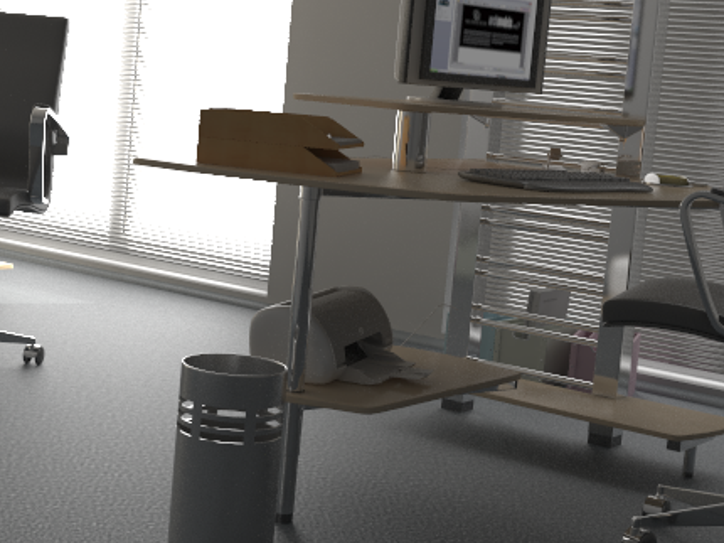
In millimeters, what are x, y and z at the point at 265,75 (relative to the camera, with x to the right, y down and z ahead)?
(-393, -795, 6017)

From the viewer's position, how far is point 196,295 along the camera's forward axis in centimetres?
601

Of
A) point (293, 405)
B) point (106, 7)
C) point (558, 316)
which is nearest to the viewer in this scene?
point (293, 405)

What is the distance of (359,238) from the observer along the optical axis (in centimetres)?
558

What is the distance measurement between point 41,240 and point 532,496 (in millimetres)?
3751

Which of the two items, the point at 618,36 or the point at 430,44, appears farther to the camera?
the point at 618,36

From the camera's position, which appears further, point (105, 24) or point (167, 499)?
point (105, 24)

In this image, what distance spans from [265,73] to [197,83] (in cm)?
36

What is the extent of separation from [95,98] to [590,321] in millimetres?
2479

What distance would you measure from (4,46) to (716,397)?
249 centimetres

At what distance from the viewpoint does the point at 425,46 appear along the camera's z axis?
3.65 meters

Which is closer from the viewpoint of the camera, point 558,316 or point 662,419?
point 662,419

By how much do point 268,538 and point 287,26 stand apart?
3.38 metres

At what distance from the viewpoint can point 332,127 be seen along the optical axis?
3295mm

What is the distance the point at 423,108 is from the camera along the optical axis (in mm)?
3444

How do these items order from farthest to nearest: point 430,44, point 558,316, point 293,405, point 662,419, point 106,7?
point 106,7
point 558,316
point 662,419
point 430,44
point 293,405

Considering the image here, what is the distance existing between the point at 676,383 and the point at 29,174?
7.15 feet

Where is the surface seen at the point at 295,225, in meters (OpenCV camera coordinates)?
(-0.26, -0.18, 5.74)

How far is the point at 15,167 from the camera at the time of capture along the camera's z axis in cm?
449

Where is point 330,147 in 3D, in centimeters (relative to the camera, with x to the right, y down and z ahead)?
(-6, -26, 307)

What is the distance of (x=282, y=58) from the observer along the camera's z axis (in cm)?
581

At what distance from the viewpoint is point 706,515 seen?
3.20 m

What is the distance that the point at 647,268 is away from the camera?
5017 millimetres
